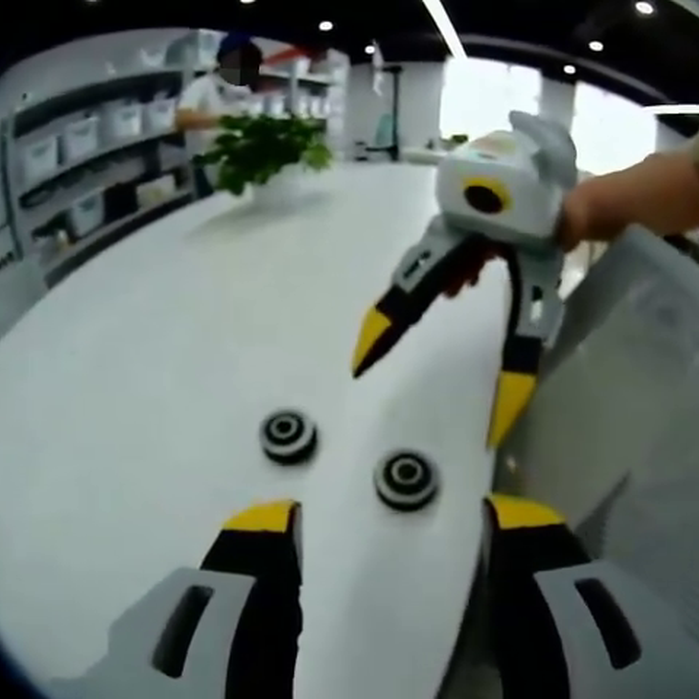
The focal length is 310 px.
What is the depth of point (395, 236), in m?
0.567
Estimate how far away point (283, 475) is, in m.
0.208
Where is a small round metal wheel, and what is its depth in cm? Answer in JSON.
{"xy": [407, 479], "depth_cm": 19.4}
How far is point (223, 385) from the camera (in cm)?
27.1
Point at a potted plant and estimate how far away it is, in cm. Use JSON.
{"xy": [261, 149], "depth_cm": 59.2}
